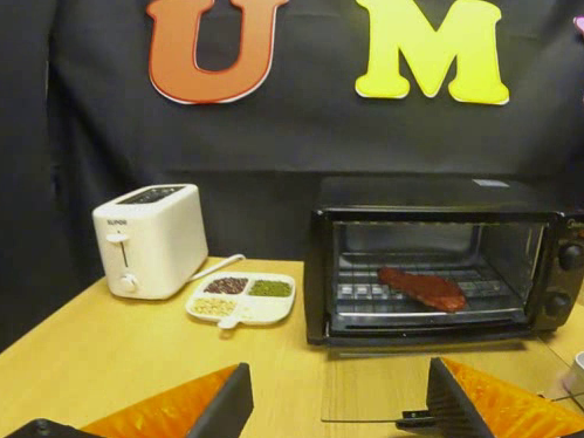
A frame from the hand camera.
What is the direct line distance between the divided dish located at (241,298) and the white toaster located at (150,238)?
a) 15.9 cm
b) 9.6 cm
a
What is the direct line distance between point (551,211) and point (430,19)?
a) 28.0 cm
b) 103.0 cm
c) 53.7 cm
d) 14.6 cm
c
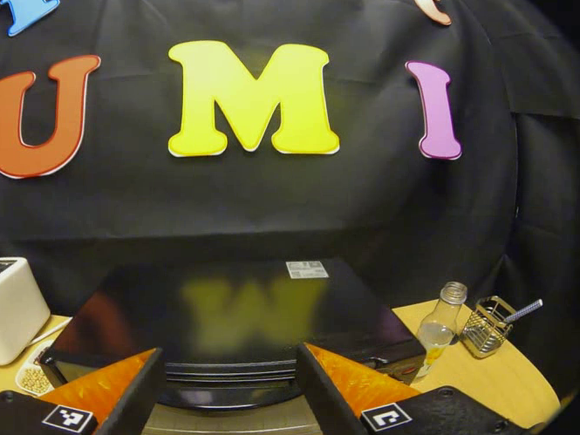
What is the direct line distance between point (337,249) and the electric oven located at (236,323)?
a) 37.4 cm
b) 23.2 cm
a
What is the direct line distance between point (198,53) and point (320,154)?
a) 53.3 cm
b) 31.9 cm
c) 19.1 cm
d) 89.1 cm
b
